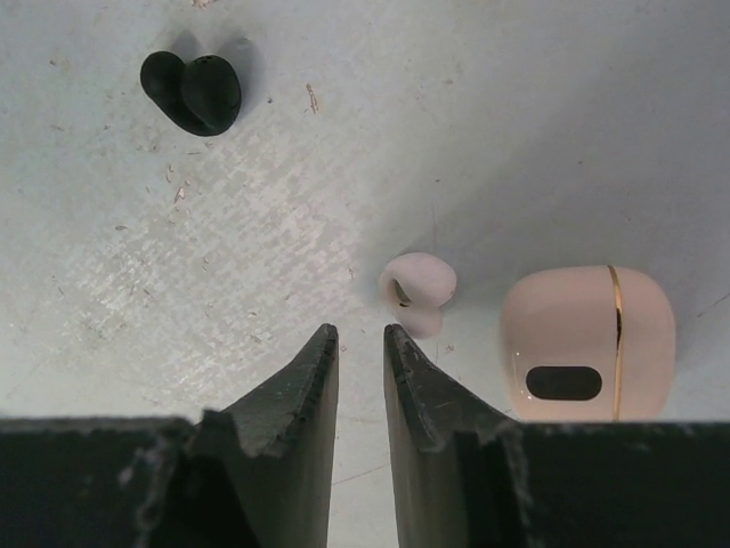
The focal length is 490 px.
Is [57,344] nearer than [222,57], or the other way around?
[222,57]

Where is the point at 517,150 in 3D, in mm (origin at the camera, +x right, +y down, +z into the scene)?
(39, -32, 127)

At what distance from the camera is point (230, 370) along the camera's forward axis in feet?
0.63

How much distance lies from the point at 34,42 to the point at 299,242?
9.5 centimetres

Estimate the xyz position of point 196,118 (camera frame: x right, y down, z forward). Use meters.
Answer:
(-0.046, -0.043, 0.134)

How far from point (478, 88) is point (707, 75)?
5.1cm

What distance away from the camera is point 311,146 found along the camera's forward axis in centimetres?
13.8

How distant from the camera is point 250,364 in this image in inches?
7.39

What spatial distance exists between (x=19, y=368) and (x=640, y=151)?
0.26m

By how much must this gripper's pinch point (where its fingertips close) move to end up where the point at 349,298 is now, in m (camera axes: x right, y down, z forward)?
(-0.003, -0.010, 0.013)

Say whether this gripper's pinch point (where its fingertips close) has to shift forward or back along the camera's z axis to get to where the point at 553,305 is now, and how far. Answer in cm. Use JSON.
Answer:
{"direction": "back", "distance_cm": 2.1}

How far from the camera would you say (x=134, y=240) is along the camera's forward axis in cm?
16.9

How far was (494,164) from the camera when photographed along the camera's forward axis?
0.13m

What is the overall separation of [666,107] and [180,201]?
0.451ft

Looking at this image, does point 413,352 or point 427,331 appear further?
point 427,331

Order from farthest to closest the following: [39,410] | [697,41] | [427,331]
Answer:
[39,410] → [427,331] → [697,41]

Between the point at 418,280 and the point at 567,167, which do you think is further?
the point at 418,280

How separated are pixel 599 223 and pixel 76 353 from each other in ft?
0.67

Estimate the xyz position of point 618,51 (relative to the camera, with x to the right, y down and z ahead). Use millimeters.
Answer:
(58, -51, 112)

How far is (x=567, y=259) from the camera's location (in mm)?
139

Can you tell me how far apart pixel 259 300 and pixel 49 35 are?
0.326 feet

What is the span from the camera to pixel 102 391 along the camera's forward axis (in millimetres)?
216

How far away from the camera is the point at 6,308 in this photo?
0.661ft

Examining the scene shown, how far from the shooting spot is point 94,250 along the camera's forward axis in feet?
0.57

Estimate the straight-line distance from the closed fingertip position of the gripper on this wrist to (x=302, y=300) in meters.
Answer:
0.03

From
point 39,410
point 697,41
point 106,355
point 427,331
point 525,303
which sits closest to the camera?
point 697,41

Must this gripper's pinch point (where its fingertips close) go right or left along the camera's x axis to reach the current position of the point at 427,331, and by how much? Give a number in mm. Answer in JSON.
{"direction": "right", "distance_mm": 22}
